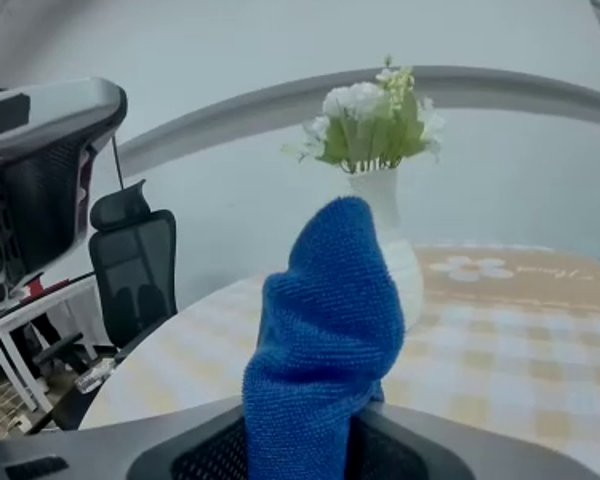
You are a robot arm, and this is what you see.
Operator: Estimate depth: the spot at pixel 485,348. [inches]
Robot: 8.3 in.
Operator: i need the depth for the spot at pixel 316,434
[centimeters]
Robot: 6.4 cm.
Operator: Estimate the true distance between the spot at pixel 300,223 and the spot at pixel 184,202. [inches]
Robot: 27.5 in.
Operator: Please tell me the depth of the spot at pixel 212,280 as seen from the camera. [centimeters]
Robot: 141.2 cm.
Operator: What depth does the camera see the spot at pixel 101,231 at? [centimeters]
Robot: 90.8 cm.
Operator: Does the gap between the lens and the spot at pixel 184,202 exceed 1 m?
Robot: Yep.
